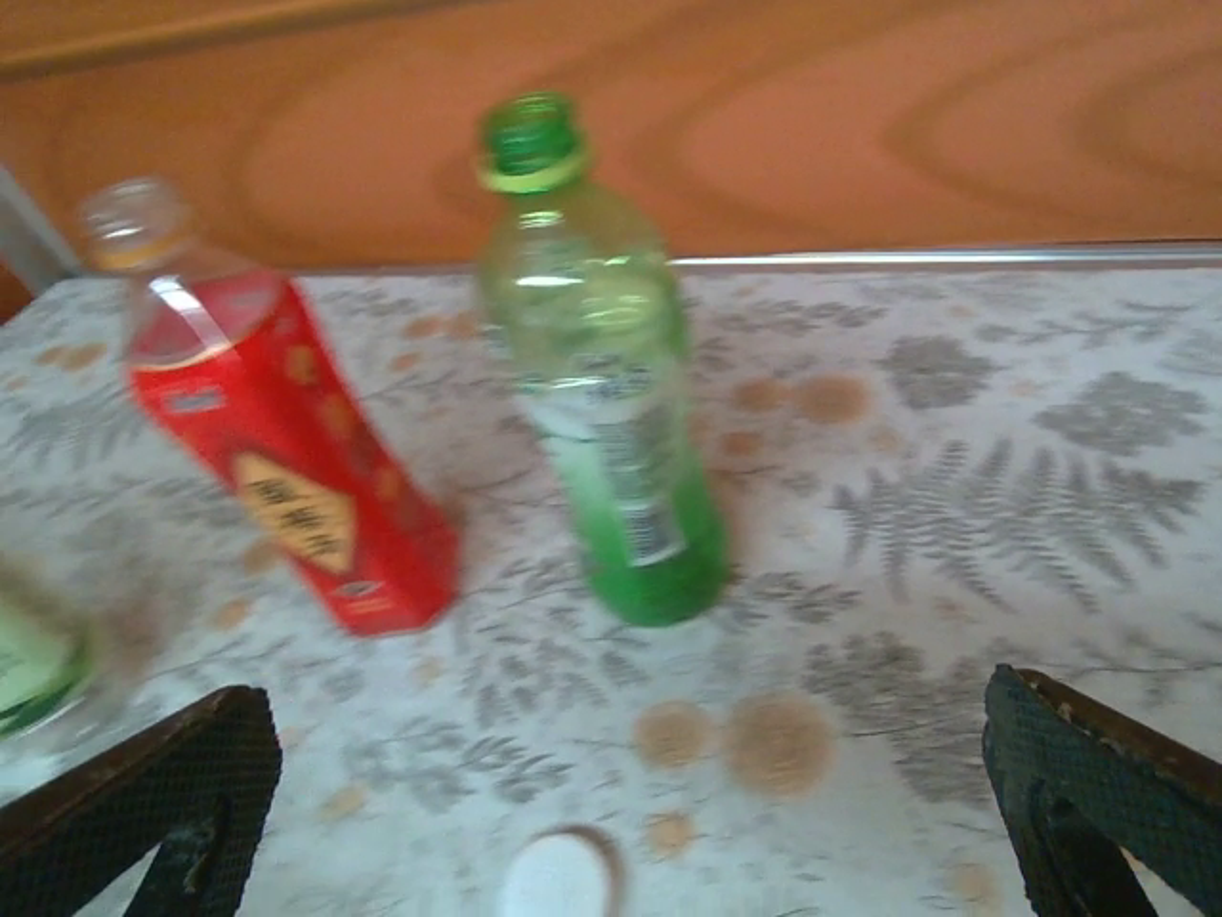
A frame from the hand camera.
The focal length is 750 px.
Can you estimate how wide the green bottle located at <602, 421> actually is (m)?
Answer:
0.059 m
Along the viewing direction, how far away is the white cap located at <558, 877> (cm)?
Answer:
26.2 cm
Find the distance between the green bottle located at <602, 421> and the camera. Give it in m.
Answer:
0.243 m
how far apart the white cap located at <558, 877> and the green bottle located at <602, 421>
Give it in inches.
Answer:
6.4 in
